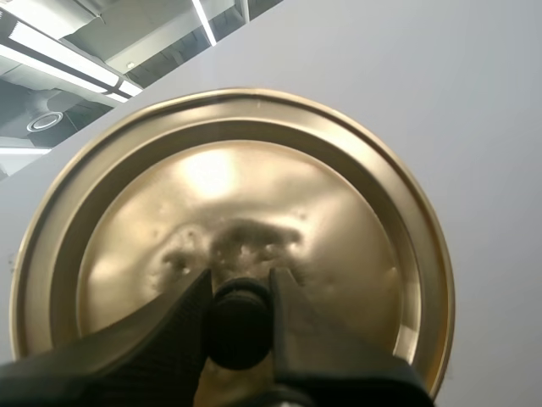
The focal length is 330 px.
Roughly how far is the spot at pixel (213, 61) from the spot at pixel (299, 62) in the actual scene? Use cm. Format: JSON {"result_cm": 10.2}
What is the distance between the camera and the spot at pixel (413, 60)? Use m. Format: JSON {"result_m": 0.372}
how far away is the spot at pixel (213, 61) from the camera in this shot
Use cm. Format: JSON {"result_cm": 39.2}
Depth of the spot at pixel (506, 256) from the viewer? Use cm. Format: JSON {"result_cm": 33.7}
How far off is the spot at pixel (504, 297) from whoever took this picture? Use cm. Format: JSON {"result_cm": 32.5}
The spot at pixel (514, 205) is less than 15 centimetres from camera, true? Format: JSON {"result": false}
